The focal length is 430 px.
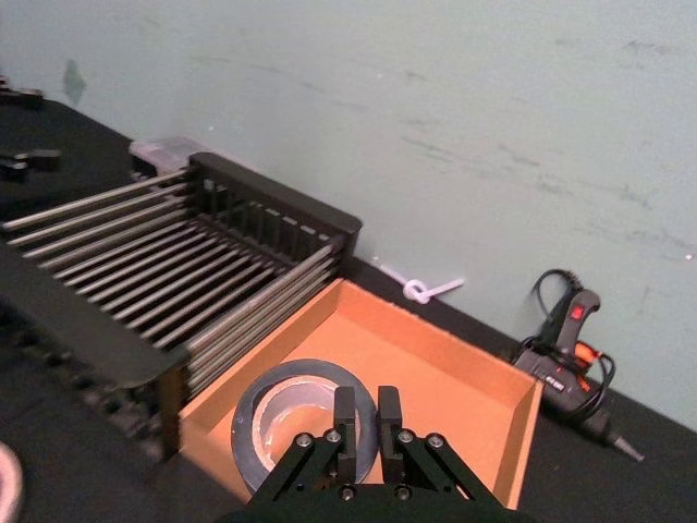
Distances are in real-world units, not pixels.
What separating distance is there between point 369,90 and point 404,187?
4.26 inches

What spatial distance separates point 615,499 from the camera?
1.065ft

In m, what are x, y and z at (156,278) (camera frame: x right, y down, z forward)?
(-0.193, 0.010, 0.422)

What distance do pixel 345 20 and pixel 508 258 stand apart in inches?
11.63

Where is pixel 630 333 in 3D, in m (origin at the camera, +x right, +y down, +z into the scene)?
(0.263, 0.062, 0.401)

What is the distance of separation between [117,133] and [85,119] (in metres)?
0.084

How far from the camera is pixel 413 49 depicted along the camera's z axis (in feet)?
1.344

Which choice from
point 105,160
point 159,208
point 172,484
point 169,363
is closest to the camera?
point 169,363

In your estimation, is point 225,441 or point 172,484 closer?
point 172,484

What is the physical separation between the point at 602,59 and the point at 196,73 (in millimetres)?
483

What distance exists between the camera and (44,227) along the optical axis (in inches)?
14.09

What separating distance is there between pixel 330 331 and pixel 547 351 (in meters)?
0.198

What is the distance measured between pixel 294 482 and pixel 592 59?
0.374 m

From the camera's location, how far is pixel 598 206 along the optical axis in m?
0.374

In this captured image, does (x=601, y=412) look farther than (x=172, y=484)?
Yes

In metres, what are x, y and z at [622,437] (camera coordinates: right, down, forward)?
(0.233, 0.146, 0.364)

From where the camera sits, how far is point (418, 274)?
50.4 cm

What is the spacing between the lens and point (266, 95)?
0.526 metres

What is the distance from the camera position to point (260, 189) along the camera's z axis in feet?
1.470

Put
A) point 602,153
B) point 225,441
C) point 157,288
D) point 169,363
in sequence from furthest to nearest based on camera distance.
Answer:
point 157,288, point 602,153, point 225,441, point 169,363

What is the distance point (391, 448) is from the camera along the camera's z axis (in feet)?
0.494

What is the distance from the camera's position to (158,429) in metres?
0.259

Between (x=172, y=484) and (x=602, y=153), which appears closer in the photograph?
(x=172, y=484)
